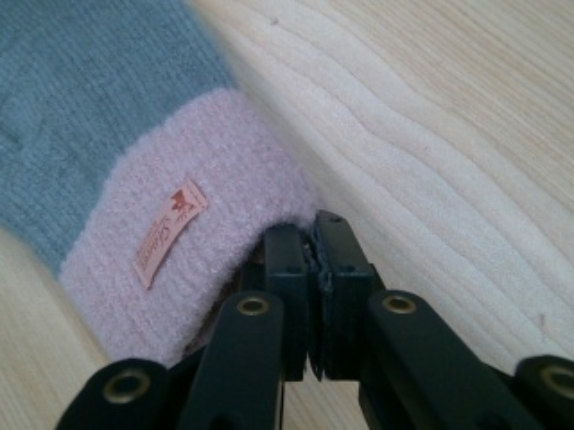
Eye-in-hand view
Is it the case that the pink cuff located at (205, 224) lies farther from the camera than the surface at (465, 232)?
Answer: no
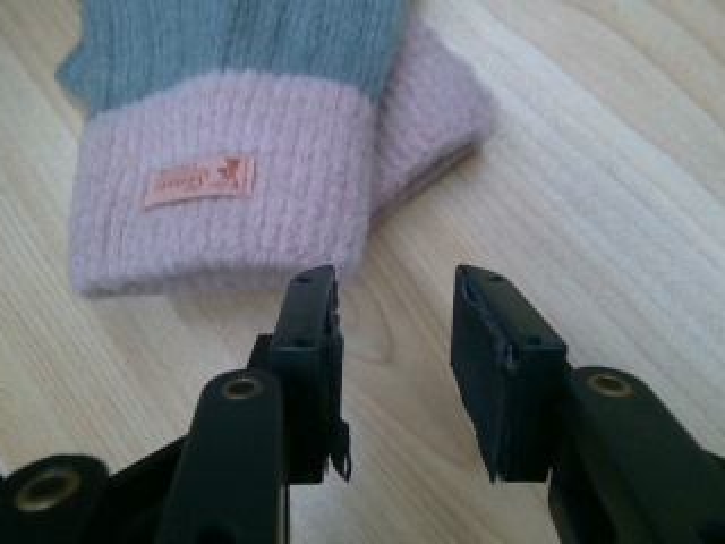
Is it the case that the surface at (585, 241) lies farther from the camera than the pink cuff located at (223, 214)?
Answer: yes
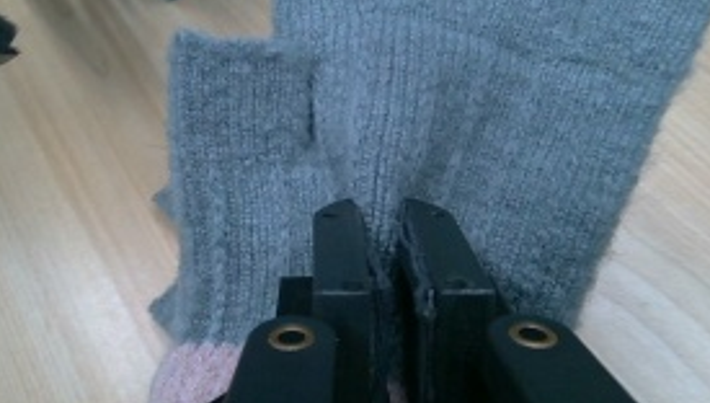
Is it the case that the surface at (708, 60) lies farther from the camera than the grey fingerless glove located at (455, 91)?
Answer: yes
